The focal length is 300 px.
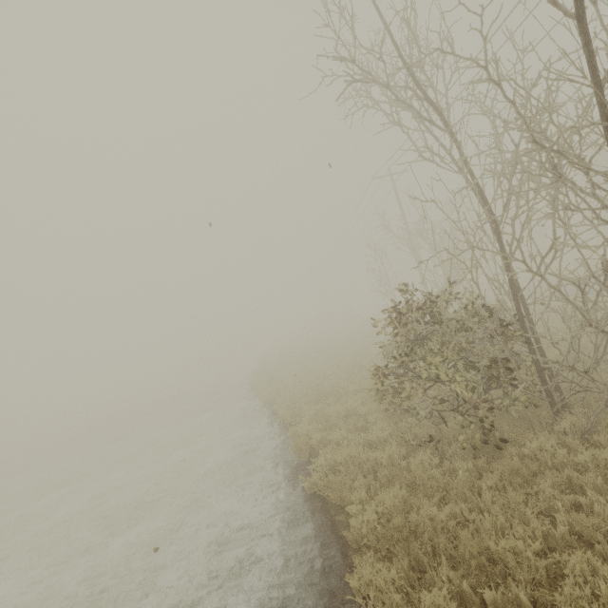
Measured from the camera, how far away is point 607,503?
158 inches

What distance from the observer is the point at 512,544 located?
3.61 metres

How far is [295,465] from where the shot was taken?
8.45 meters

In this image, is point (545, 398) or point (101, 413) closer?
point (545, 398)

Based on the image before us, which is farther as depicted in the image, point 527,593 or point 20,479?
point 20,479

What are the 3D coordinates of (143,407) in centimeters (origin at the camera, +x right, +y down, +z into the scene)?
(-1464, 942, 2780)

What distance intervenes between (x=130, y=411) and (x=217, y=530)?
24862 mm

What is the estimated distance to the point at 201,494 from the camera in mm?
8969

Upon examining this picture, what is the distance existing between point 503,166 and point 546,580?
7.92 metres

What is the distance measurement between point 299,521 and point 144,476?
863 cm

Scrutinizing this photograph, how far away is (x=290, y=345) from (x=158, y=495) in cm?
2931

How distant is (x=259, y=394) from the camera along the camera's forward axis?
59.4 ft

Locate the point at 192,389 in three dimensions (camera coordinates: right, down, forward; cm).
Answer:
(-1094, 842, 2978)

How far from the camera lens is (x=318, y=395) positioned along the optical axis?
12.9m

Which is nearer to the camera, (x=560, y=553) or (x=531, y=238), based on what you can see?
(x=560, y=553)

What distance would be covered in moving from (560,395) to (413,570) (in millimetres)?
4801

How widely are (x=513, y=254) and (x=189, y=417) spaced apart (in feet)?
61.1

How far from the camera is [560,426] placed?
5699 mm

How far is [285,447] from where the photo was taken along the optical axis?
32.2 ft

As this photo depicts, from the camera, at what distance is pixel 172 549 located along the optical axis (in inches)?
272

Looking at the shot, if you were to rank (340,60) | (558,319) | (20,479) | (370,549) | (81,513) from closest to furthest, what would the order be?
1. (370,549)
2. (340,60)
3. (81,513)
4. (558,319)
5. (20,479)

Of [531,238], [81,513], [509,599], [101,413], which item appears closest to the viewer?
[509,599]

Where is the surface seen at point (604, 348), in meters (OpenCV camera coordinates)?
(5.53, 0.81, 5.59)
